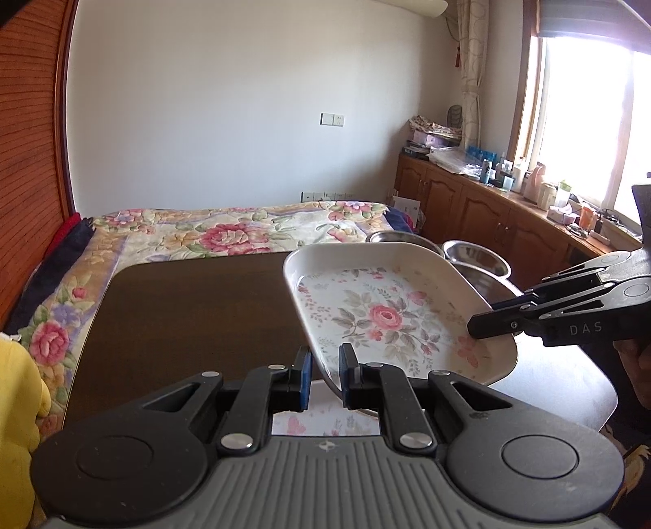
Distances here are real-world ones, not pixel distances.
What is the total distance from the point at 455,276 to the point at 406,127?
2222mm

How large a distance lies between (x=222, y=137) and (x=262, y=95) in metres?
0.37

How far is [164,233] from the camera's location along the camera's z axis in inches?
41.22

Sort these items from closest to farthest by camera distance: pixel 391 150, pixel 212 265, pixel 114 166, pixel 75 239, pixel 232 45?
pixel 212 265
pixel 75 239
pixel 232 45
pixel 114 166
pixel 391 150

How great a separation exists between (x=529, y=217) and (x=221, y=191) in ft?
6.04

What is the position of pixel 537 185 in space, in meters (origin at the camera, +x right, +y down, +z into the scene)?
(1.103, -0.522, 1.263)

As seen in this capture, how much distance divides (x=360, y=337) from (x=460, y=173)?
1741mm

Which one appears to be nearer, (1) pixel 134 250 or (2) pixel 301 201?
(1) pixel 134 250

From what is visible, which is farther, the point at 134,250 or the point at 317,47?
the point at 317,47

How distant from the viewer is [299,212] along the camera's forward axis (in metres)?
1.34

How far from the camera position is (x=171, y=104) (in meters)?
1.45

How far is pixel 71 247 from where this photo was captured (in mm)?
739

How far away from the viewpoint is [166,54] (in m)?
1.25

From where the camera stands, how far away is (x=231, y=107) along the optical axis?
63.16 inches

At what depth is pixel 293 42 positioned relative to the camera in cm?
146.8

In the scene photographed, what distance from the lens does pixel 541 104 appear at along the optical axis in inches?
51.62

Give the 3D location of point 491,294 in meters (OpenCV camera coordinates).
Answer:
(0.219, 0.013, 0.367)

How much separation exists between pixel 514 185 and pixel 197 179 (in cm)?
199.5

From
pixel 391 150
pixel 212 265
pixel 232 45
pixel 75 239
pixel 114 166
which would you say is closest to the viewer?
pixel 212 265

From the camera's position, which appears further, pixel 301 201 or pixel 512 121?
pixel 301 201

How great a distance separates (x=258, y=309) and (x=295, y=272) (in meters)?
0.17

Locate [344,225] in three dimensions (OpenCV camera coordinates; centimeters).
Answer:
(6.8, -24.8, 127.6)

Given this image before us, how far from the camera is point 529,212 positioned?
1.17 meters
